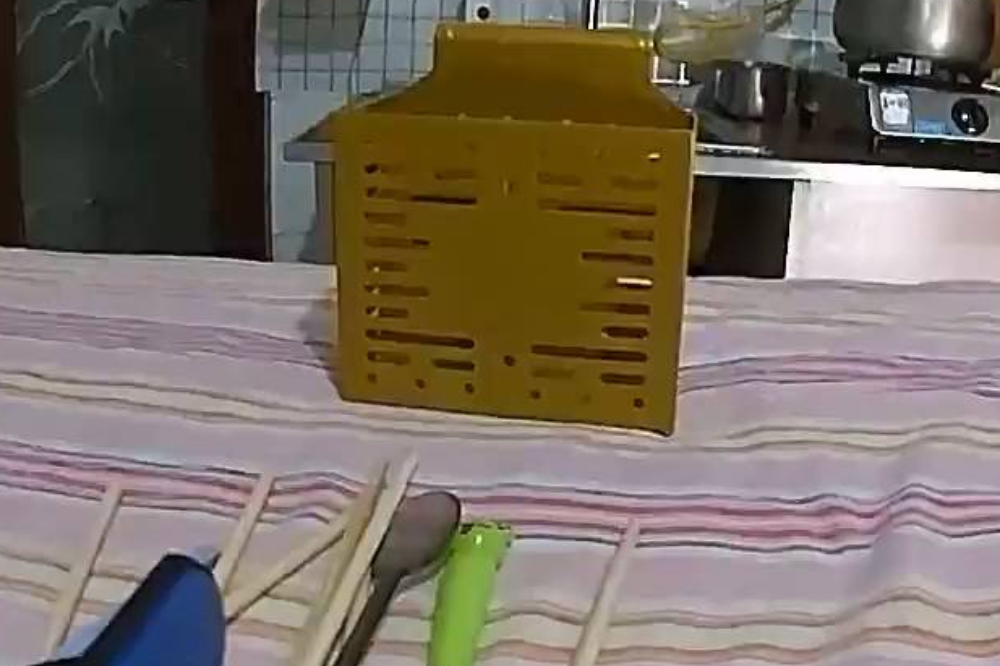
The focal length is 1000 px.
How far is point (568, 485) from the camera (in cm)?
37.4
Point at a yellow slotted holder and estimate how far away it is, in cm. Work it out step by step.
Location: (506, 198)
Endpoints: (333, 209), (687, 235)
Apparent size = sqrt((687 - 333)**2 + (235 - 209)**2) = 355 px
Actual size ~ 15.3 cm
Distance from the camera = focal length * actual size / apparent size = 1000 * 15.3 / 355 = 43.1 cm
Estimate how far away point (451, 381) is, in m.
0.437
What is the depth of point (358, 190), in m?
0.417
